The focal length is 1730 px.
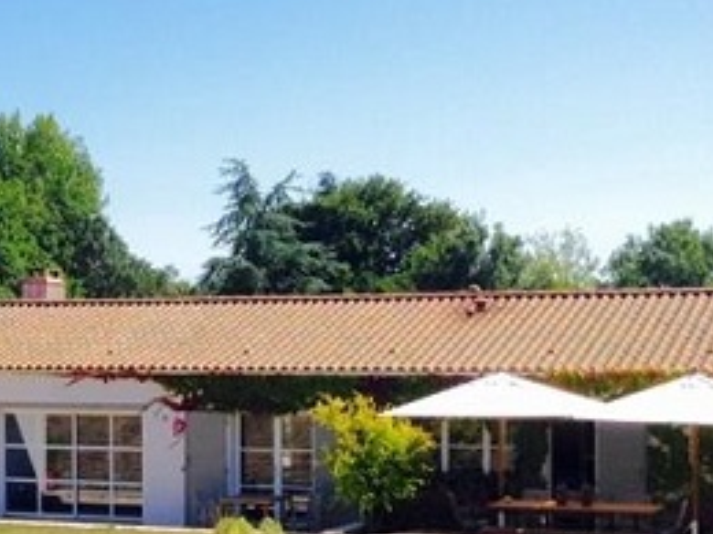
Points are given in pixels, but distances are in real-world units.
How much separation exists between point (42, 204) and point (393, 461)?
48108 millimetres

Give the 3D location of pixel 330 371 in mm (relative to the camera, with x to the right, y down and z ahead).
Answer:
(-399, 1574, 26304)

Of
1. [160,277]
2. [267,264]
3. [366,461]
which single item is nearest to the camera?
[366,461]

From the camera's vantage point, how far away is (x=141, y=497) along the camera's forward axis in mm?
27690

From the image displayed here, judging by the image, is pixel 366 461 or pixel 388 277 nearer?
pixel 366 461

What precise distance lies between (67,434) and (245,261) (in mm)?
29486

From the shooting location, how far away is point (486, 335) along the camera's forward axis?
91.2 ft

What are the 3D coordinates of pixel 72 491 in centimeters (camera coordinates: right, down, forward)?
(-464, 370, 2808)

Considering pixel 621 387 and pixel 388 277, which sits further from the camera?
pixel 388 277

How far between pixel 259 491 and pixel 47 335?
5553mm

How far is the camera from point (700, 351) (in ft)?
84.2

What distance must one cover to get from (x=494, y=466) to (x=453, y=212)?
3371 centimetres

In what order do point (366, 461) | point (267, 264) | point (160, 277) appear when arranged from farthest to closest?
point (160, 277) > point (267, 264) > point (366, 461)

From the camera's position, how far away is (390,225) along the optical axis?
5844 cm

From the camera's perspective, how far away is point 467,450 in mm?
25739

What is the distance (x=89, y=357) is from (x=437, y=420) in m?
6.03

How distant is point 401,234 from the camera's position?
58.5m

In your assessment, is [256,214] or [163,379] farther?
[256,214]

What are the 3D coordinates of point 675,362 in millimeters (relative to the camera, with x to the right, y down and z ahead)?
(4465, 1351, 25255)

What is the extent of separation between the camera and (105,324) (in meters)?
30.7

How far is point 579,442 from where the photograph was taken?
25.3 m

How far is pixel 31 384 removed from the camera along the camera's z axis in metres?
28.2

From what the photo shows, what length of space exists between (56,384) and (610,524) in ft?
31.3
